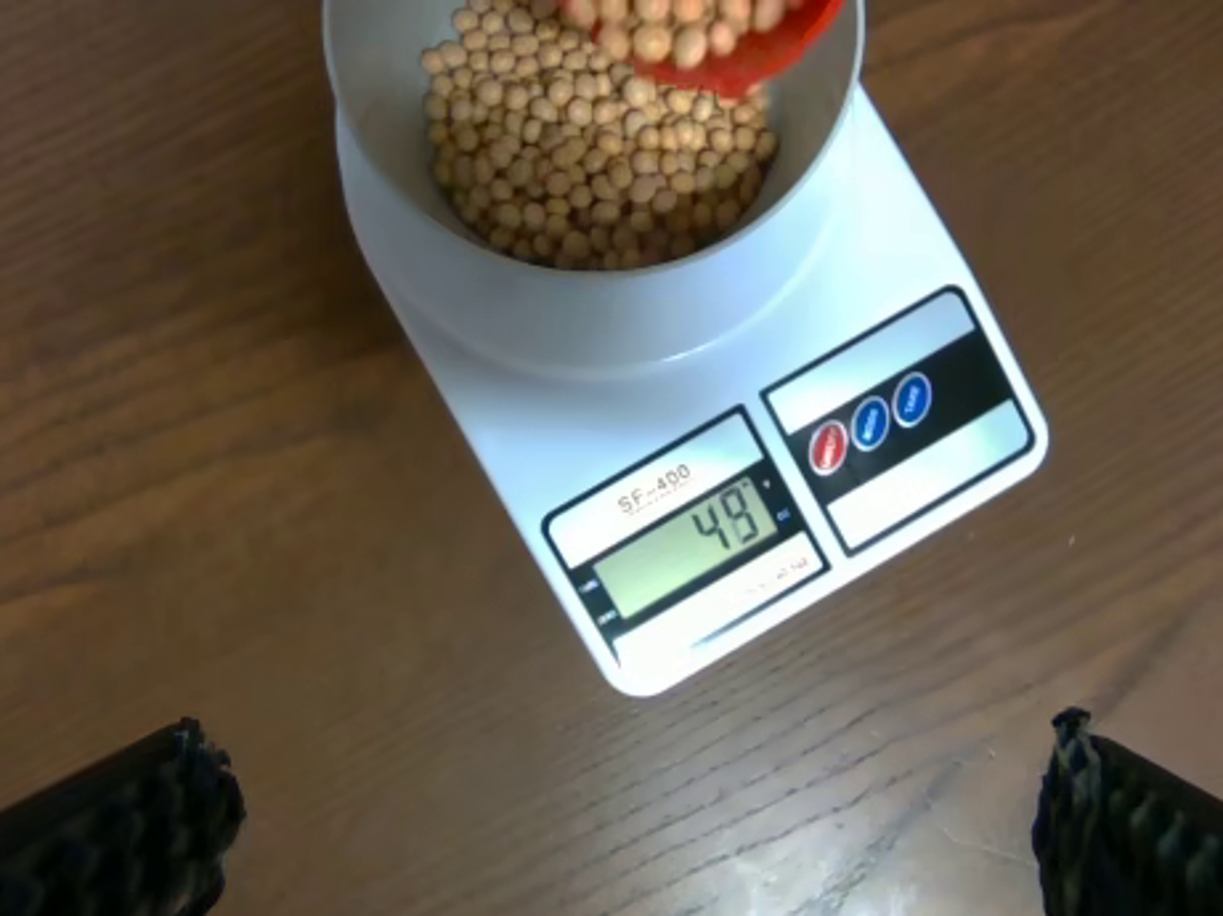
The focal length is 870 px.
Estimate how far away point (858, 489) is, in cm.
25.4
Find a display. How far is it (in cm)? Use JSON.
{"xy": [725, 521], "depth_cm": 25.1}
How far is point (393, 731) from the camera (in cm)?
26.4
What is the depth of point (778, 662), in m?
0.27
